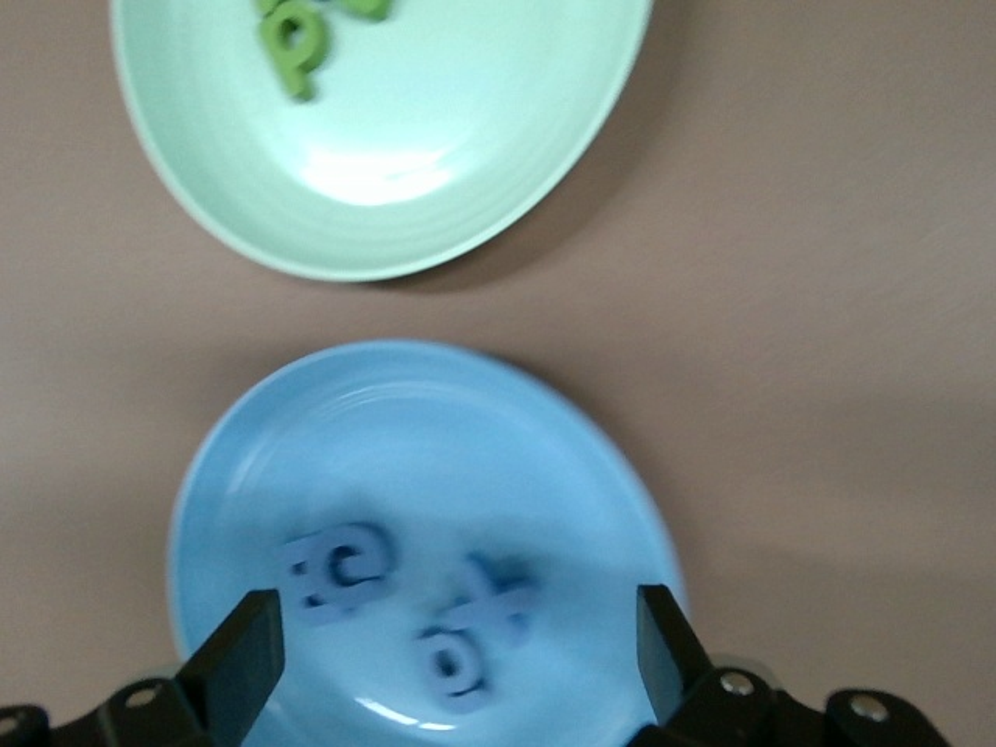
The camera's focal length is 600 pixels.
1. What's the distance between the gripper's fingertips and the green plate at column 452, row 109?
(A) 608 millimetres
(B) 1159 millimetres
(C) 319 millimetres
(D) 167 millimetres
(D)
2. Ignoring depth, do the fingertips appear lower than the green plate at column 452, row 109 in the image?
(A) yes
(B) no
(A)
